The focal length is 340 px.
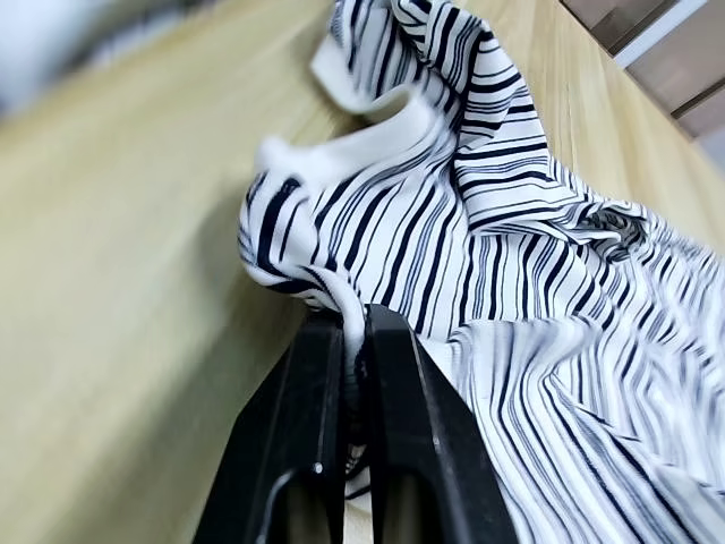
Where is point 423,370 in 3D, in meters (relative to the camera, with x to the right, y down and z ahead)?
(0.012, 0.016, 0.068)

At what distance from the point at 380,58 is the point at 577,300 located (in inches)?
6.35

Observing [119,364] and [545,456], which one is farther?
[545,456]

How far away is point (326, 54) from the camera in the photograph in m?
0.170

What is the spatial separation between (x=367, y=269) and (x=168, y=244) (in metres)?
0.065

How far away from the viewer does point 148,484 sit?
0.259 ft

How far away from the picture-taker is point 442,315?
134 millimetres

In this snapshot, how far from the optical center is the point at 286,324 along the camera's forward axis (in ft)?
0.339

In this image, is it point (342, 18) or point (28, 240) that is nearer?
point (28, 240)

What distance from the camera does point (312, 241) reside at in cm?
10.6

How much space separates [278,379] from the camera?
0.070m

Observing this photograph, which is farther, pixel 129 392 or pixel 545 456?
pixel 545 456

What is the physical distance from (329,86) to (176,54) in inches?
2.59

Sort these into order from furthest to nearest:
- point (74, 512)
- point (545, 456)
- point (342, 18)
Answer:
point (342, 18)
point (545, 456)
point (74, 512)

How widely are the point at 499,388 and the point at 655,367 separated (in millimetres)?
121

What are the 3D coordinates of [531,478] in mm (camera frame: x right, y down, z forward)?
(61, 68, 125)

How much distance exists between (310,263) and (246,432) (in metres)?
0.055

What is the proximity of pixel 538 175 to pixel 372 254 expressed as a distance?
0.121m

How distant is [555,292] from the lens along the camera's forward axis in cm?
17.6

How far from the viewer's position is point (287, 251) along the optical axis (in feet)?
0.335

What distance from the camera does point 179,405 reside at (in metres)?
0.088

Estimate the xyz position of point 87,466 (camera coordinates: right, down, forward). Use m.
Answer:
(-0.061, 0.039, 0.075)

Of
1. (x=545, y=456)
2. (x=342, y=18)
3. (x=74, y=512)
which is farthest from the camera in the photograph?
(x=342, y=18)
